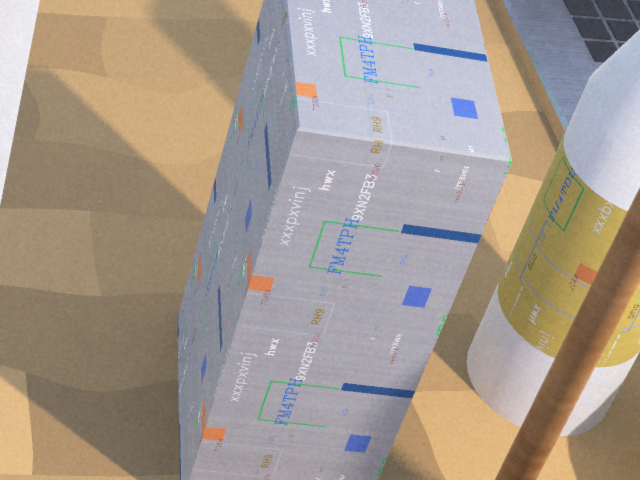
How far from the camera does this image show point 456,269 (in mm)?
512

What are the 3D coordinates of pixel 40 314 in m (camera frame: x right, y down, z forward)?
(-0.105, 0.028, 0.635)

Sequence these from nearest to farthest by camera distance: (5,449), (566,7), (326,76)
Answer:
(326,76)
(5,449)
(566,7)

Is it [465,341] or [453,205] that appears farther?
[465,341]

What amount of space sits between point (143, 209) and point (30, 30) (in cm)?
41.1

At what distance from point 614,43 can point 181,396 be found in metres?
0.34

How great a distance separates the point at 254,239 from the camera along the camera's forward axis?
0.51 m

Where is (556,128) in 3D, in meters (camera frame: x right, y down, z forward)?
(0.111, -0.052, 0.795)

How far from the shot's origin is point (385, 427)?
22.09 inches

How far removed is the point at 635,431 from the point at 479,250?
0.11 meters

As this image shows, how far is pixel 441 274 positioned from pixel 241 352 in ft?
0.23

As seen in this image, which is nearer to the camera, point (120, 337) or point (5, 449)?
point (5, 449)

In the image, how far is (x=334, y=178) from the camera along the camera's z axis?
48.4cm

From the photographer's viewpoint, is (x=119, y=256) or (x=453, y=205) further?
(x=119, y=256)

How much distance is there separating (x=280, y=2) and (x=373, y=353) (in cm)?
11.4

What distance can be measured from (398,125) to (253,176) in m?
0.06

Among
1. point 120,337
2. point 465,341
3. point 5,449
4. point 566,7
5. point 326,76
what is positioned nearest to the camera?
point 326,76

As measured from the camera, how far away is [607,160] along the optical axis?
1.881 ft

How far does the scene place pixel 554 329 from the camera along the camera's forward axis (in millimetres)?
620

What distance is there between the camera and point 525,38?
32.80 inches

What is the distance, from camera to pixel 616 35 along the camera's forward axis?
2.797ft

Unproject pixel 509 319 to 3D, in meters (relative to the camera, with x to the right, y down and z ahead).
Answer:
(0.071, 0.030, 0.635)

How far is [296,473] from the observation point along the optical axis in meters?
0.57
